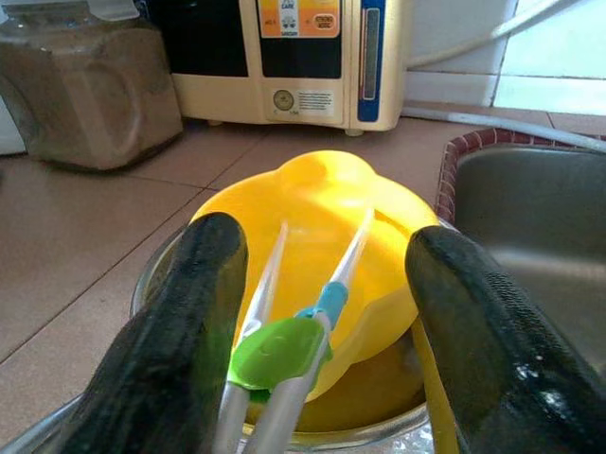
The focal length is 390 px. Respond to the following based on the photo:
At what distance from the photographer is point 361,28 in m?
0.304

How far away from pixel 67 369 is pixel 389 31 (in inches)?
12.22

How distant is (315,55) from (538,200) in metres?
0.276

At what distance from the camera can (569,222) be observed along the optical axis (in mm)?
405

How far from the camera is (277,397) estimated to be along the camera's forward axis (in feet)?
0.265

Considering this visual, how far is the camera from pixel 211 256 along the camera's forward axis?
8.0 cm

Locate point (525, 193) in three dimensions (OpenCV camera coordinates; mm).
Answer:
(229, -33, 401)

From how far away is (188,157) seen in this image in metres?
0.363

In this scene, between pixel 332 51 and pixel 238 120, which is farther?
pixel 238 120

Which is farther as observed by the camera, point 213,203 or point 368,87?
point 368,87

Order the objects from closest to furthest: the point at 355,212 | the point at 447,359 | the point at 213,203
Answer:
the point at 447,359, the point at 213,203, the point at 355,212

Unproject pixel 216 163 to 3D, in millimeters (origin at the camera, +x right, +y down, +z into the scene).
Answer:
(-84, -56, 352)

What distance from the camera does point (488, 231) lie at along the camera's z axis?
427 mm

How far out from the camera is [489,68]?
1.433 feet

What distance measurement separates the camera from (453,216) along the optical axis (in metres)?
0.291

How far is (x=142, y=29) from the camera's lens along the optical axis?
0.318 metres

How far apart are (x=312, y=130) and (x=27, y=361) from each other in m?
0.305

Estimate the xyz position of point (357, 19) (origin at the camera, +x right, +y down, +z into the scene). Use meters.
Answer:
(0.039, -0.162, 0.301)

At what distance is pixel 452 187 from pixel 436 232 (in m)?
0.236

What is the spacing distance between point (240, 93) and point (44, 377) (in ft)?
0.907

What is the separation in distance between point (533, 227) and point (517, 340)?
41.9cm

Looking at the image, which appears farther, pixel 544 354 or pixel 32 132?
pixel 32 132

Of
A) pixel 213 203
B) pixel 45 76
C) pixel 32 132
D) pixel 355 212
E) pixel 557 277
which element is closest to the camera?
pixel 213 203
